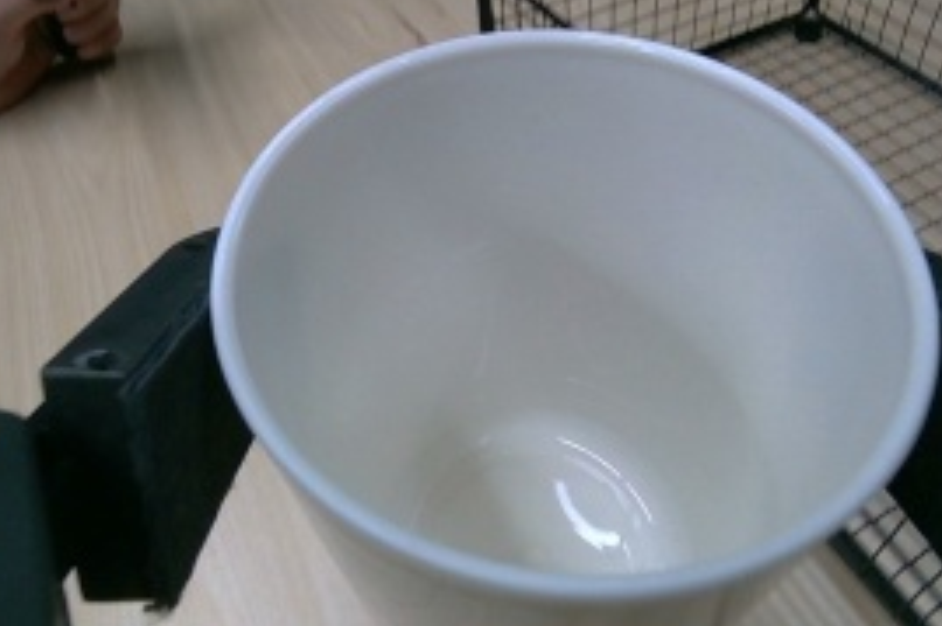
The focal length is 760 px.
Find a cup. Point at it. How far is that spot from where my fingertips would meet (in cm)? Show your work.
Where the fingertips would meet: at (528, 253), depth ≈ 11.2 cm
Cup: at (576, 316), depth ≈ 11.7 cm
Forward = object depth - fingertip depth = 11.7 - 11.2 = 0.5 cm
Right of the fingertips ≈ 0.8 cm
Down from the fingertips ≈ 1.0 cm
Distance = √(forward² + right² + down²) = √(0.5² + 0.8² + 1.0²) = 1.4 cm
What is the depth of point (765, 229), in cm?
8.7
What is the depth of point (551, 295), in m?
0.115
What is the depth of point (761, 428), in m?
0.092
